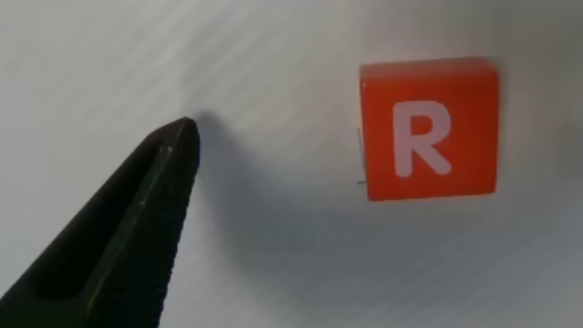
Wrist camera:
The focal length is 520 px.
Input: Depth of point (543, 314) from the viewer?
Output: 142 millimeters from the camera.
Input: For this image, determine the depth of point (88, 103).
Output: Roughly 133 millimeters.
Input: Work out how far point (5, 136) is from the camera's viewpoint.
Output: I'd say 139 millimeters.
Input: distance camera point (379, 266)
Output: Roughly 142 millimeters from the viewpoint.
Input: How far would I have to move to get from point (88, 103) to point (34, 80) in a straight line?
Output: Roughly 14 millimeters in a straight line.
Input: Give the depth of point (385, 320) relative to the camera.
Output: That's 148 millimeters.
